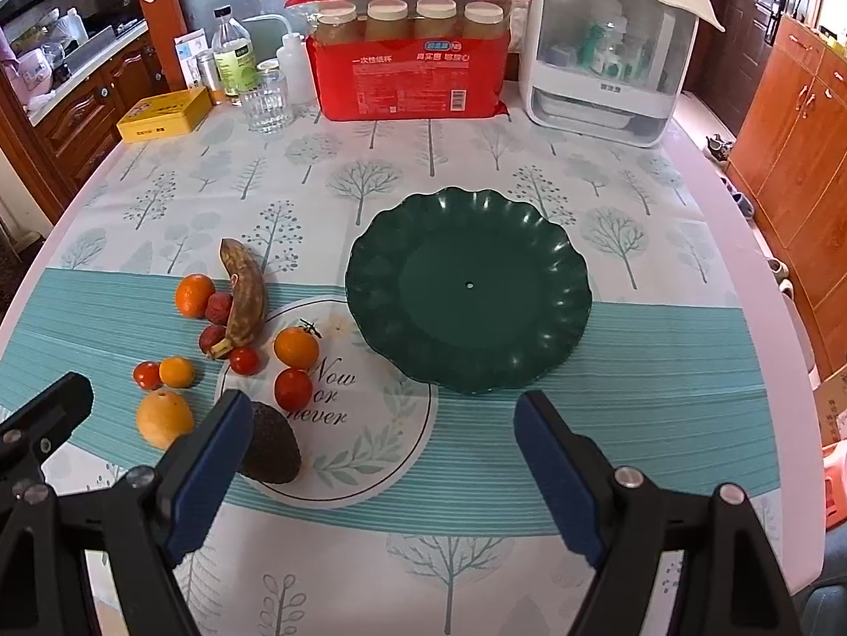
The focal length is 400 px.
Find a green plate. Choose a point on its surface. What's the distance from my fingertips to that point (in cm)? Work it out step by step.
Where the fingertips would meet: pixel (387, 396), depth ≈ 12.9 cm
Green plate: pixel (468, 294), depth ≈ 38.8 cm
Ahead = object depth - fingertip depth = 38.8 - 12.9 = 25.9 cm
Right of the fingertips ≈ 8.2 cm
Down from the fingertips ≈ -2.8 cm
Total distance = sqrt(ahead^2 + right^2 + down^2) = sqrt(25.9^2 + 8.2^2 + (-2.8)^2) = 27.3 cm
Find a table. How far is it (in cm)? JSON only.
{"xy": [676, 425], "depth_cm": 29.1}
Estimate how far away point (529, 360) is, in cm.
32.9
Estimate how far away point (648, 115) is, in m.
0.473
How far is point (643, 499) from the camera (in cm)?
6.5
